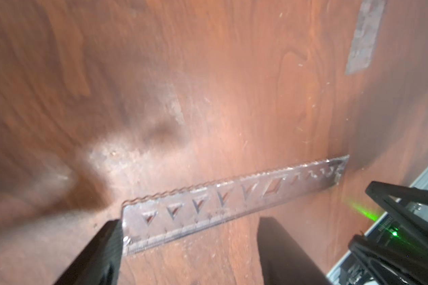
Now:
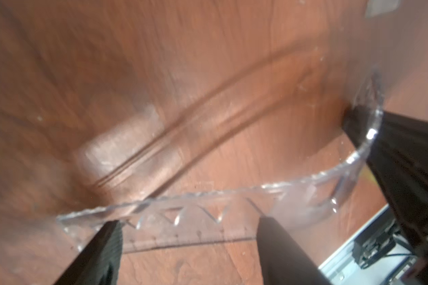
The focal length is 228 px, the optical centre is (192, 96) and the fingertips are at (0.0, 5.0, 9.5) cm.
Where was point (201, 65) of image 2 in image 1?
[228, 112]
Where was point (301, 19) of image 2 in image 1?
[299, 77]
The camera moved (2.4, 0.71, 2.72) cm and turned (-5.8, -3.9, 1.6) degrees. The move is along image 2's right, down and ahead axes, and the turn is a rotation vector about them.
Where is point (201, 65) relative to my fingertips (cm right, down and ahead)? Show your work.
Match in image 1: (228, 112)
Lens distortion: small
Without the rotation = (228, 112) rotated by (5.8, 3.9, -1.6) degrees = (244, 88)
Disparity in x = 244 - 201 = 43 px
Pixels from centre = 244 - 192 = 52 px
Depth = (focal length · move right - pixels from centre · move ahead) / disparity = (228 · 2.4 - 52 · 2.72) / 43 = (547.2 - 141.44) / 43 = 405.76 / 43 = 9.4 cm
Right of the camera = (x - centre x) · depth / focal length = (201 - 192) · 9.4 / 228 = 0.4 cm
Down from the camera = (y - centre y) · depth / focal length = (65 - 96) · 9.4 / 228 = -1.3 cm
From the fingertips = (right, down, depth) - fingertips = (0.4, -1.3, 9.4) - (0.0, 5.0, 9.5) = (0.4, -6.3, -0.1) cm
Between the fingers? no
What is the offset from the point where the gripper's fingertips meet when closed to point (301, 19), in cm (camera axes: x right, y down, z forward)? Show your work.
Match in image 1: (299, 77)
Lens distortion: small, but non-square pixels can throw off triangulation
Depth by eye ≈ 10.8 cm
Right of the camera ≈ 5.2 cm
Down from the camera ≈ -3.4 cm
From the fingertips = (right, down, depth) - fingertips = (5.2, -3.4, 10.8) - (0.0, 5.0, 9.5) = (5.2, -8.4, 1.3) cm
Between the fingers? no
